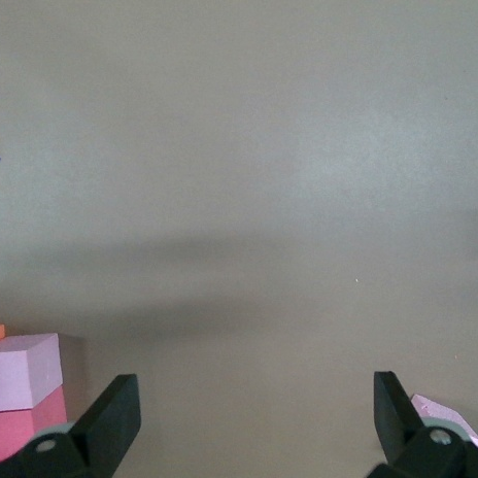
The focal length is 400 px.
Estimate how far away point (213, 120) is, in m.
0.45
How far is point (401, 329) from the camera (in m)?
0.47
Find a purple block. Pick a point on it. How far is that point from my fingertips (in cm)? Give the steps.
Where the fingertips would meet: pixel (257, 377), depth ≈ 16.4 cm
Purple block: pixel (16, 372), depth ≈ 41.2 cm
Ahead = object depth − fingertip depth = 41.2 − 16.4 = 24.8 cm
Right of the fingertips ≈ -26.7 cm
Down from the fingertips ≈ 8.6 cm
Total distance = √(ahead² + right² + down²) = √(24.8² + (-26.7)² + 8.6²) = 37.4 cm
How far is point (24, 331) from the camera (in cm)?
46.9
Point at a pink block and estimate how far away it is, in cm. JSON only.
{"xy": [3, 432], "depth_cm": 41.7}
